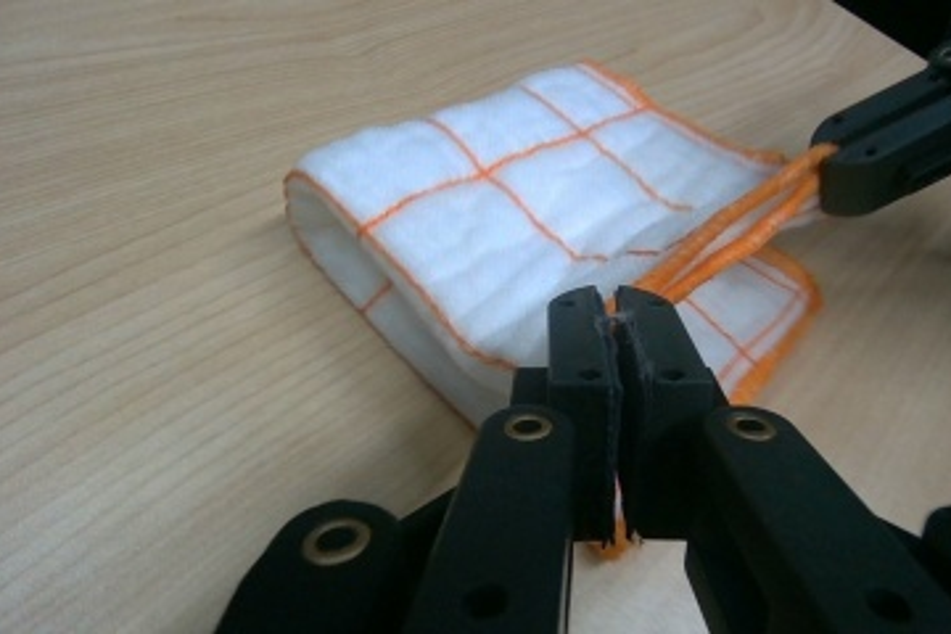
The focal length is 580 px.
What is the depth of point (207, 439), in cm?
14.0
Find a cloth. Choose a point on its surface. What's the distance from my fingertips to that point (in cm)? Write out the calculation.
Where the fingertips would meet: pixel (601, 355), depth ~ 11.4 cm
Cloth: pixel (569, 173), depth ~ 20.1 cm
Forward = object depth - fingertip depth = 20.1 - 11.4 = 8.7 cm
Right of the fingertips ~ -0.4 cm
Down from the fingertips ~ -5.8 cm
Straight-line distance = sqrt(forward**2 + right**2 + down**2) = sqrt(8.7**2 + (-0.4)**2 + (-5.8)**2) = 10.5 cm
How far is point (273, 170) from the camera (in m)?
0.195
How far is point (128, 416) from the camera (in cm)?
13.8
